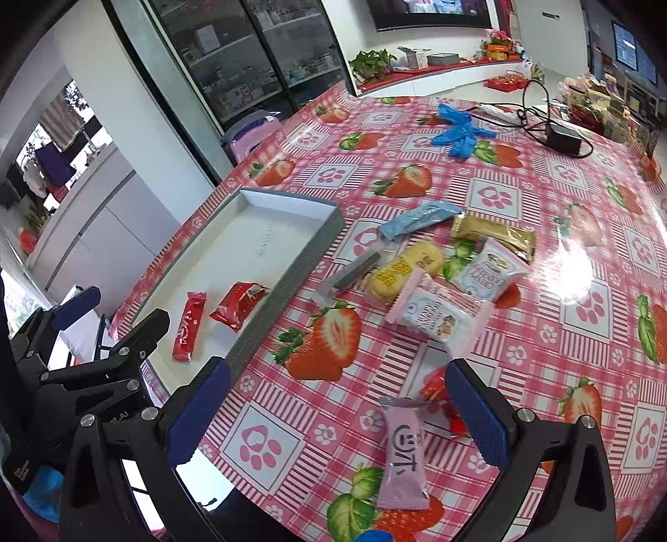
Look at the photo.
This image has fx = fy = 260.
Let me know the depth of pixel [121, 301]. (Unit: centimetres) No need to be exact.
approximately 128cm
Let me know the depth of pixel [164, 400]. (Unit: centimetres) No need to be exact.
approximately 24cm
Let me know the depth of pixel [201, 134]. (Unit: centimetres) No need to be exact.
approximately 90cm
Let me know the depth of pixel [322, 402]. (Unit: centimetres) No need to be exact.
approximately 20cm
